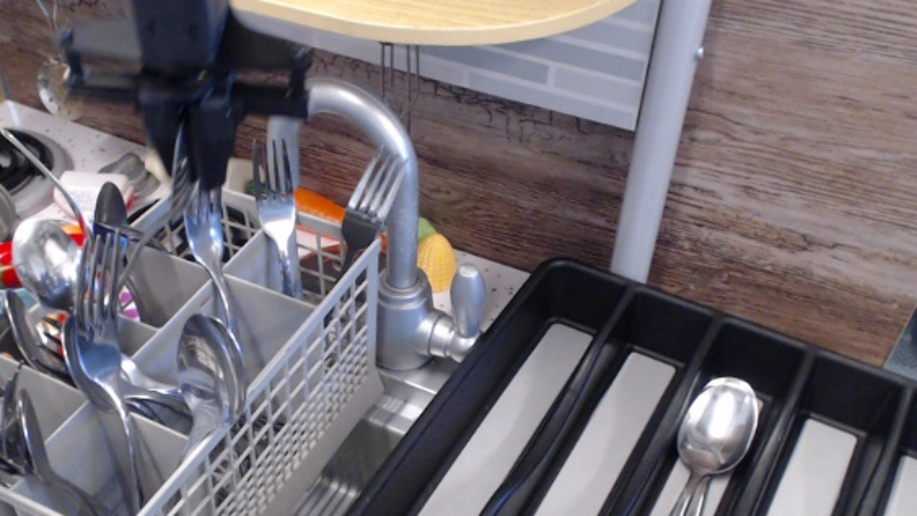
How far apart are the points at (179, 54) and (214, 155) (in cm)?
4.9
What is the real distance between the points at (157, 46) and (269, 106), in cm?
5.1
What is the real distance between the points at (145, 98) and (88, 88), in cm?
2.9
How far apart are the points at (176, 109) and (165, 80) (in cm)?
1.3
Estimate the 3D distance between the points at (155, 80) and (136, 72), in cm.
1.5
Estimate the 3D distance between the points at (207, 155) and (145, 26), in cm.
6.2
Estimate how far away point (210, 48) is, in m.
0.384
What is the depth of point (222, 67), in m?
0.391
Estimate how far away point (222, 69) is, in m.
0.391
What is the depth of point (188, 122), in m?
0.438
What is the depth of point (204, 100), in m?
0.405
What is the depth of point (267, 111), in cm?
41.4
